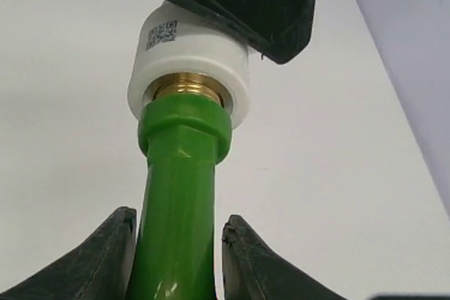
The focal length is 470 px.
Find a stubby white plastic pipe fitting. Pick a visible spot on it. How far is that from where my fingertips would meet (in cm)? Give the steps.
Where the fingertips would meet: pixel (177, 223), depth ≈ 14.9 cm
Stubby white plastic pipe fitting: pixel (178, 41), depth ≈ 13.7 cm
Ahead = object depth − fingertip depth = 13.7 − 14.9 = -1.2 cm
Right of the fingertips ≈ 0.0 cm
Down from the fingertips ≈ -5.4 cm
Straight-line distance = √(ahead² + right² + down²) = √((-1.2)² + 0.0² + (-5.4)²) = 5.5 cm
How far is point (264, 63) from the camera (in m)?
0.579
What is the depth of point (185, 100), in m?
0.133
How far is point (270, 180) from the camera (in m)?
0.509
